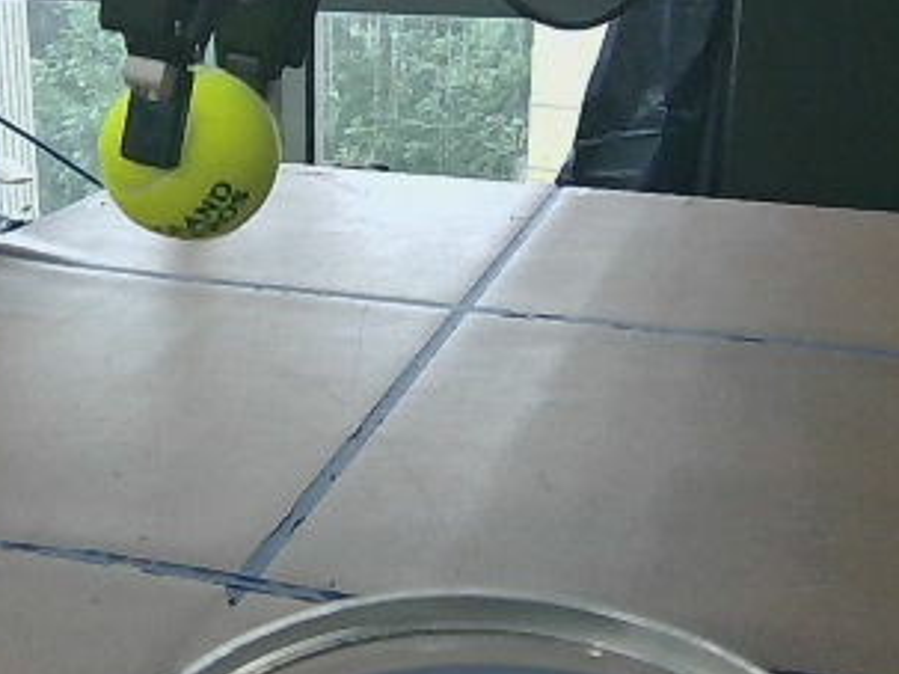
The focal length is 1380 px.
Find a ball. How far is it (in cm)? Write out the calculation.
Position in the image: (173, 206)
Edge pixels: (109, 187), (277, 128)
Span in the image = √((277 − 109)² + (187 − 128)²) = 178 px
Actual span ≈ 6.6 cm
Distance = focal length × actual span ÷ span in the image = 1380 × 6.6 ÷ 178 = 51.2 cm
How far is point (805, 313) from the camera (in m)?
0.97
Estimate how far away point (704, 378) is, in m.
0.84
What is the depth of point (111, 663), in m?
0.54
